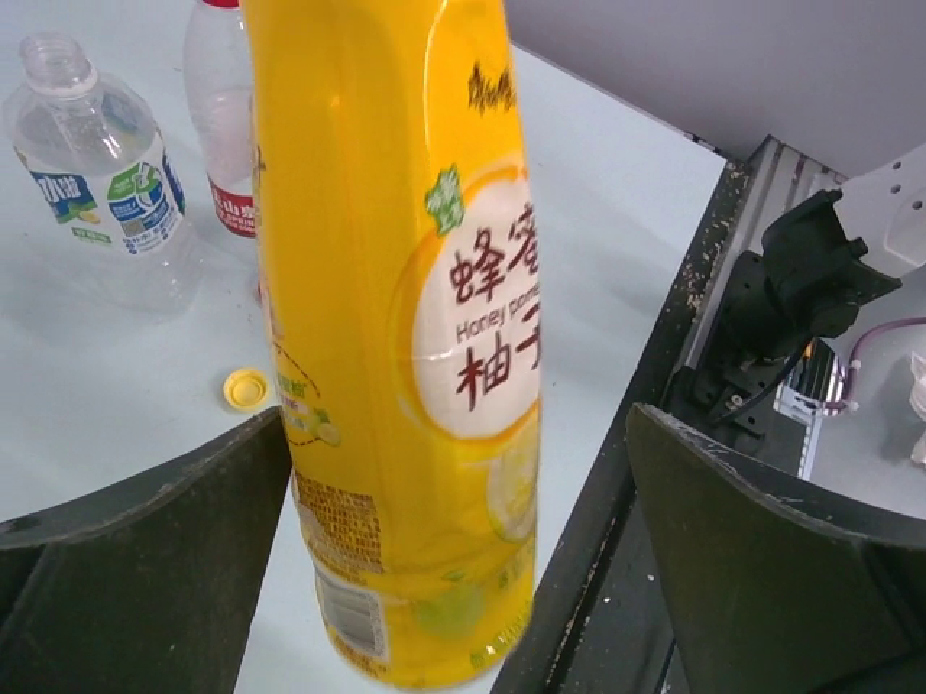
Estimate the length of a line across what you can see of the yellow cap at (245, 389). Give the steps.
Physical span ≈ 3.1 cm
Endpoints: (245, 369), (245, 411)
Span in pixels = 411 - 369 = 42 px
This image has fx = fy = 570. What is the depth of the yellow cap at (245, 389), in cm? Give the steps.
Depth = focal length × physical span / span in pixels = 570 × 3.1 / 42 = 42.1 cm
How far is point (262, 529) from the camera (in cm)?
12.5
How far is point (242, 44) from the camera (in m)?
0.303
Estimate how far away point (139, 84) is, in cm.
52.8
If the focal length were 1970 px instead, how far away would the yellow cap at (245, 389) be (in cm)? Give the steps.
Depth = focal length × physical span / span in pixels = 1970 × 3.1 / 42 = 145.4 cm
